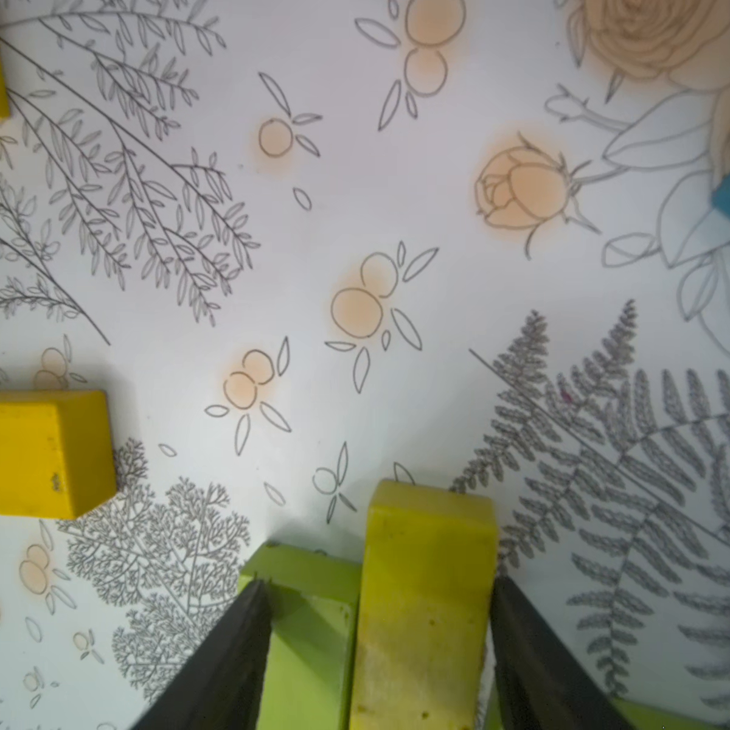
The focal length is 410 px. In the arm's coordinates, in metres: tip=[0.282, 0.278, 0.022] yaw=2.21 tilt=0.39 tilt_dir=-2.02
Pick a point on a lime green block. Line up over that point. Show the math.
Lime green block: at (314, 584)
Spot straight below the gripper: (376, 601)
Gap right in the picture ≈ -0.015 m
Gap up in the picture ≈ 0.002 m
Picture right, in the arm's axes = (cos(yaw), sin(yaw)) = (cos(2.21), sin(2.21)) = (-0.597, 0.803)
Picture up, in the arm's axes = (-sin(yaw), cos(yaw)) = (-0.803, -0.597)
Move = gap right × picture right + gap up × picture up = -0.015 × (-0.597, 0.803) + 0.002 × (-0.803, -0.597) = (0.007, -0.013) m
New position = tip + move = (0.282, 0.278) + (0.007, -0.013) = (0.289, 0.265) m
Length of the move = √(0.007² + (-0.013)²) = 0.015 m
Already lined up (within 0.02 m)? 0.015 < 0.02, so yes
